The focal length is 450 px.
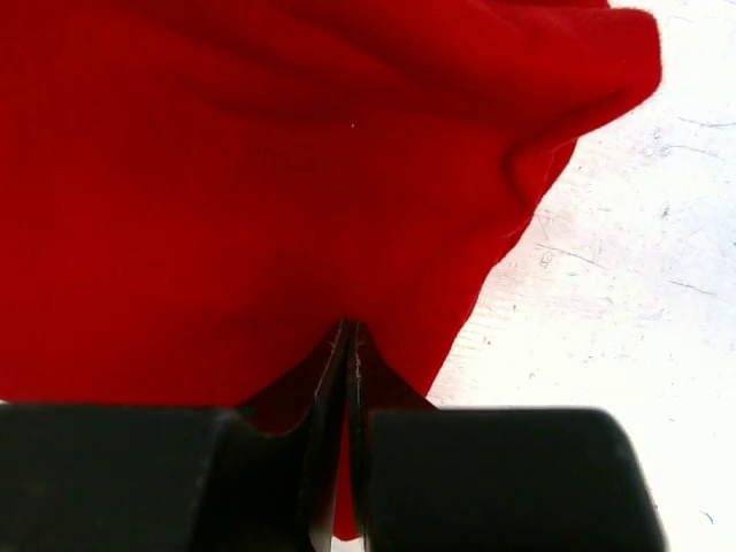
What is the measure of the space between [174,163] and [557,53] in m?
0.11

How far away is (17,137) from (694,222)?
0.23 m

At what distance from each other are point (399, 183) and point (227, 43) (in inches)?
2.35

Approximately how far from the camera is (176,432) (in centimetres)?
3.3

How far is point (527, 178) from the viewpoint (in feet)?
0.43

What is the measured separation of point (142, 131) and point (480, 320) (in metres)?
0.13

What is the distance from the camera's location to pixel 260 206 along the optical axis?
13.7 centimetres

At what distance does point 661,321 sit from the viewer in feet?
0.59

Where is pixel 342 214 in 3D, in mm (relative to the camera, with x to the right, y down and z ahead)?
(-8, -21, 136)

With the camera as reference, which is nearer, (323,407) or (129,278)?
(323,407)

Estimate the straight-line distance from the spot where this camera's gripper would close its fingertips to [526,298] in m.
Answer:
0.07

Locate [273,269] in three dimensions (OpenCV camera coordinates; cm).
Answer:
(-3.0, -0.4, 14.2)

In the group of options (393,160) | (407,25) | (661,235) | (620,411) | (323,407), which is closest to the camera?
(323,407)

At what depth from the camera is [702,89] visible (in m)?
0.16

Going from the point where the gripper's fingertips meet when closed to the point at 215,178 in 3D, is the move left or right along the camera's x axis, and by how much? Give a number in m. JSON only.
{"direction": "left", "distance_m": 0.040}

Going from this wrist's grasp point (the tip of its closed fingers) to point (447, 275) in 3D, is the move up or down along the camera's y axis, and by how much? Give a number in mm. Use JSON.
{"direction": "up", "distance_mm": 19}

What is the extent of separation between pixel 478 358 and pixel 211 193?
119 millimetres

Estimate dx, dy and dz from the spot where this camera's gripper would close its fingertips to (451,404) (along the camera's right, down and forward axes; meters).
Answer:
(0.041, 0.034, 0.039)

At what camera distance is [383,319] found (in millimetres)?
142

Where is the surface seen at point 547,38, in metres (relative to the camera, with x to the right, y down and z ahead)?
(0.046, -0.063, 0.114)

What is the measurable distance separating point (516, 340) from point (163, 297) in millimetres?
133

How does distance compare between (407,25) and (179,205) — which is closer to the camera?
(407,25)

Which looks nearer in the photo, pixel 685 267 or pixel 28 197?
pixel 28 197

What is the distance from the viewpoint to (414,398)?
0.286 feet

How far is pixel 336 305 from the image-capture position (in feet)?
0.47

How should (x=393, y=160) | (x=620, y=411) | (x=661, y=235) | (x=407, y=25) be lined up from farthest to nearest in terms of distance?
(x=620, y=411) > (x=661, y=235) > (x=393, y=160) > (x=407, y=25)

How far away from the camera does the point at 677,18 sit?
0.15 m
